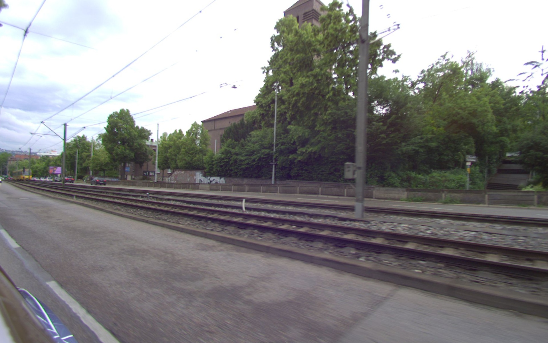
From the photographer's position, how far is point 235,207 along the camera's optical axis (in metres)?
12.4

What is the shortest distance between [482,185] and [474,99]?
28.3 feet

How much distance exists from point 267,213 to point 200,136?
1822 inches

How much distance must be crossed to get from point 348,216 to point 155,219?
255 inches

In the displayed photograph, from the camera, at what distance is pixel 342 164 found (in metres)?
23.1

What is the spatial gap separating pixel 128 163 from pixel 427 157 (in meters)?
58.2

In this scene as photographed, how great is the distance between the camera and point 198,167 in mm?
52172

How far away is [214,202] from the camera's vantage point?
52.2ft

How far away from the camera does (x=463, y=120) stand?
27.3 meters

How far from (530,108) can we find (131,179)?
73.6m

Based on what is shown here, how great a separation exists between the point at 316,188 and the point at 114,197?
15.4m

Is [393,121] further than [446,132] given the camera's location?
Yes

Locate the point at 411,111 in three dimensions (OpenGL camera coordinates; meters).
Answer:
(10.76, 4.30, -21.53)

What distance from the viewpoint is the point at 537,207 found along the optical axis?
15.1m

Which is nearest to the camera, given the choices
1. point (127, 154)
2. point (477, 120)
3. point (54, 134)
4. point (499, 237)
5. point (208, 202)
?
point (499, 237)

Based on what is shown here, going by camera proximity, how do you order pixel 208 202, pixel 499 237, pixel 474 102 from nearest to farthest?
pixel 499 237 < pixel 208 202 < pixel 474 102

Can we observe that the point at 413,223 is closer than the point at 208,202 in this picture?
Yes

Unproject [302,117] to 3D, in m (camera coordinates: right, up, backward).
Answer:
(2.97, 4.66, -25.57)

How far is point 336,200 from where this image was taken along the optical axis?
2080 cm

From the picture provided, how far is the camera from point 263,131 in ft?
108

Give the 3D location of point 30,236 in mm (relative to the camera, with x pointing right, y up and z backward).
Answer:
(-6339, -1689, -7544)

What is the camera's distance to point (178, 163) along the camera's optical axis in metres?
53.4

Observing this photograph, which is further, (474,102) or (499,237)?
(474,102)
